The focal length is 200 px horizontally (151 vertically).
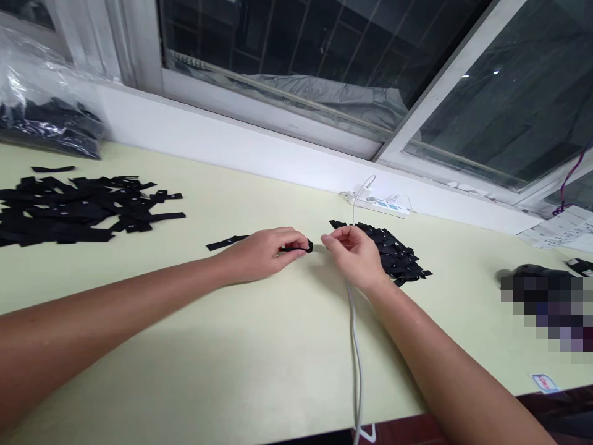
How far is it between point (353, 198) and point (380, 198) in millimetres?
143

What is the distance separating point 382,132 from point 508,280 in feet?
2.37

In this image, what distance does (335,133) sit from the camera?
601 mm

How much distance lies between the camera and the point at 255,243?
263 mm

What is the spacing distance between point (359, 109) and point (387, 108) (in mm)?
103

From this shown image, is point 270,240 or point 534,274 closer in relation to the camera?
point 270,240

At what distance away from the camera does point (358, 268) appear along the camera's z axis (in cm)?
25.6

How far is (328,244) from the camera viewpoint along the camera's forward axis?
0.29 m

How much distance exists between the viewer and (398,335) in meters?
0.23

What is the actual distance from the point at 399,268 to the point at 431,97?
0.58m

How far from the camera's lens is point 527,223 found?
2.788 ft

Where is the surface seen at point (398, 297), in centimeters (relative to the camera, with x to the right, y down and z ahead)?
(12.7, 12.5, 23.7)

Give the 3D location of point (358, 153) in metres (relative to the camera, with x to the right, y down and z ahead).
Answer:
(0.211, -0.309, 0.648)

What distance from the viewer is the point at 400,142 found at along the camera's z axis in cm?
57.8

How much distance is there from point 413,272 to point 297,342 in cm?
29.3

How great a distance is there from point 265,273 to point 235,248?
59 mm

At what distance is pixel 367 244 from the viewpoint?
0.917ft

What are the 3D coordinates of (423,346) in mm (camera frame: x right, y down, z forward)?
(142, 185, 209)

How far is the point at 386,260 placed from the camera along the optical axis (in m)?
0.39
